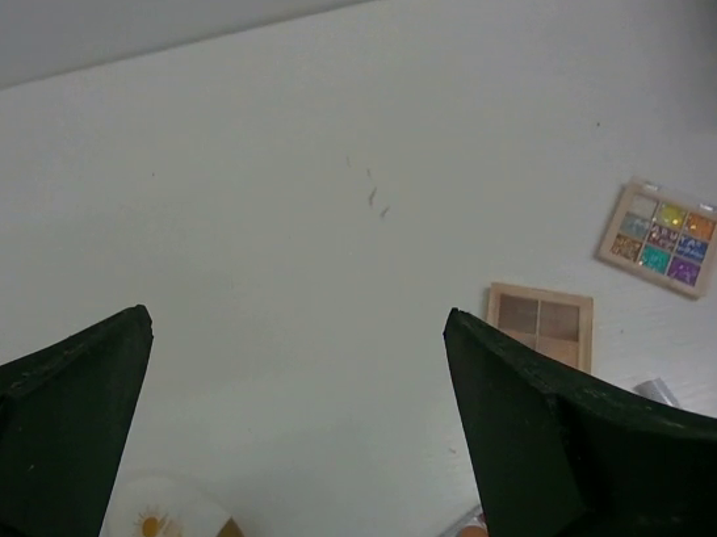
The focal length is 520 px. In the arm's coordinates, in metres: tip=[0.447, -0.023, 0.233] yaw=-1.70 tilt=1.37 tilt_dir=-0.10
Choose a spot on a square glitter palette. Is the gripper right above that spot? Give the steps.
Square glitter palette: pixel (663, 235)
Spot straight below the gripper: (359, 438)
Error right in the image ~ 0.224 m
Error up in the image ~ 0.129 m
Image right, in the arm's axes = (cos(yaw), sin(yaw)) = (cos(-1.70), sin(-1.70)) = (-0.129, -0.992)
Image up, in the arm's axes = (-sin(yaw), cos(yaw)) = (0.992, -0.129)
Move = error right * image right + error up * image up = 0.224 * (-0.129, -0.992) + 0.129 * (0.992, -0.129) = (0.099, -0.239) m
Target = tip + move = (0.447, -0.023) + (0.099, -0.239) = (0.546, -0.262) m
Distance to move = sqrt(0.099**2 + (-0.239)**2) = 0.259 m
Lined up (within 0.02 m)? 0.259 >= 0.02, so no
